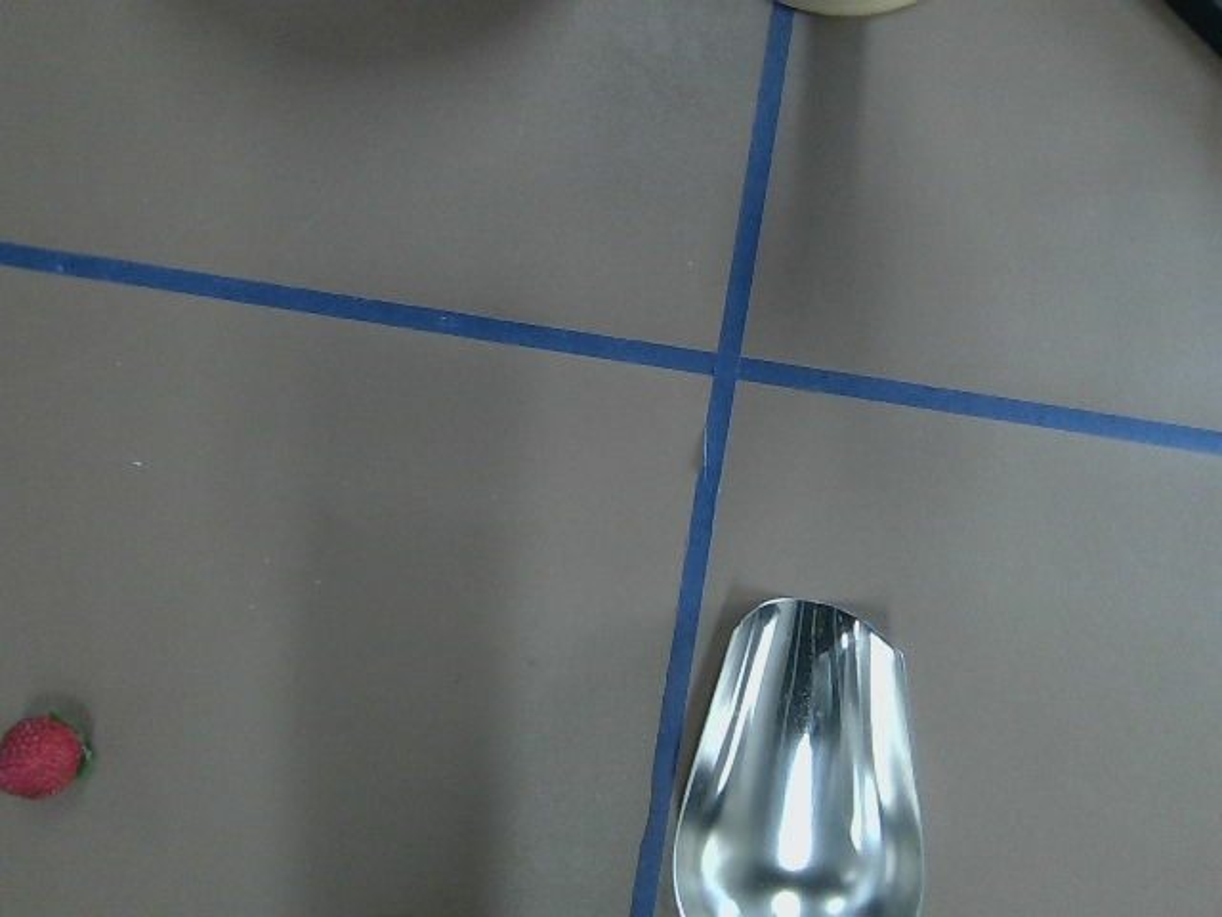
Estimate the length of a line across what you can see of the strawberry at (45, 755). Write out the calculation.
True size ~ 3.0 cm
Endpoints: (45, 717), (45, 795)
Size in the image = 795 - 717 = 78 px
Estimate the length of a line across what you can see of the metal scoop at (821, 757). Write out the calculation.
True size ~ 9.1 cm
Endpoints: (695, 757), (911, 757)
Size in the image = 911 - 695 = 216 px
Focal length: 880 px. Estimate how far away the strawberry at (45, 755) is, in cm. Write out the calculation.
Depth = focal length * true size / size in the image = 880 * 3.0 / 78 = 33.8 cm
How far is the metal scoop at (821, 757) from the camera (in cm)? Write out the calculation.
Depth = focal length * true size / size in the image = 880 * 9.1 / 216 = 37.1 cm
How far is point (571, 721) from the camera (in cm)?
37.9
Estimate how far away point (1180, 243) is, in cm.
38.8
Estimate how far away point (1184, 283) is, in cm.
38.8
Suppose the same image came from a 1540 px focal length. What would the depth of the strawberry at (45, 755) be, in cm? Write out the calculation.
Depth = focal length * true size / size in the image = 1540 * 3.0 / 78 = 59.2 cm
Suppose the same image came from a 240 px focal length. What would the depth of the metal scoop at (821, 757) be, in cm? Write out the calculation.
Depth = focal length * true size / size in the image = 240 * 9.1 / 216 = 10.1 cm
